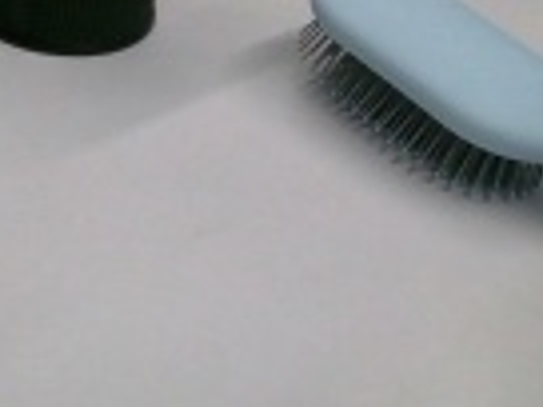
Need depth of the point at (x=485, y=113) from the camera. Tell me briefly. Relative to the camera, the point at (x=485, y=113) sits at a depth of 30.3 cm.
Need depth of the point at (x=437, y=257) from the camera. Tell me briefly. Relative to the camera, the point at (x=437, y=257) sits at a depth of 29.7 cm.
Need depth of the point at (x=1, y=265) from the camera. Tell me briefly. Relative to the camera, the point at (x=1, y=265) sits at a depth of 24.4 cm.
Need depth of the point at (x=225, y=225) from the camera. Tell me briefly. Relative to the camera, the point at (x=225, y=225) sits at a depth of 28.2 cm.
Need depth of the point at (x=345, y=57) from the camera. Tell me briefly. Relative to the camera, the point at (x=345, y=57) sits at a depth of 38.1 cm.
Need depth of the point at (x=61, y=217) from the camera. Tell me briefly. Relative to the camera, the point at (x=61, y=217) sits at a depth of 26.5 cm.
